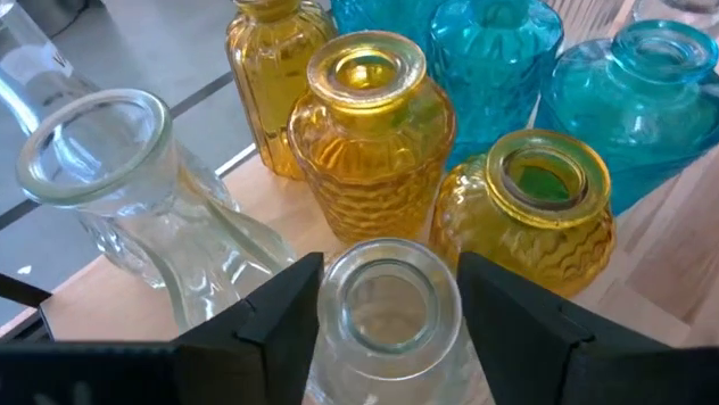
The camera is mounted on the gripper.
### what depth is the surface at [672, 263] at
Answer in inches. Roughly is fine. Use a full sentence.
The surface at [672, 263] sits 9 inches from the camera.

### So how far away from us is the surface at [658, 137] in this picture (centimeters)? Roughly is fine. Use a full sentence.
The surface at [658, 137] appears at a camera distance of 14 centimeters.

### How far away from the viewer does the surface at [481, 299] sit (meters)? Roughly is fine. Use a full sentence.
Measured from the camera, the surface at [481, 299] is 0.09 meters away.

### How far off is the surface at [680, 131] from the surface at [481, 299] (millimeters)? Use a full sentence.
As the crow flies, the surface at [481, 299] to the surface at [680, 131] is 112 millimeters.

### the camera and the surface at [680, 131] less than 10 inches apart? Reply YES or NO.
YES.

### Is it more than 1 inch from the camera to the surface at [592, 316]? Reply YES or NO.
YES.

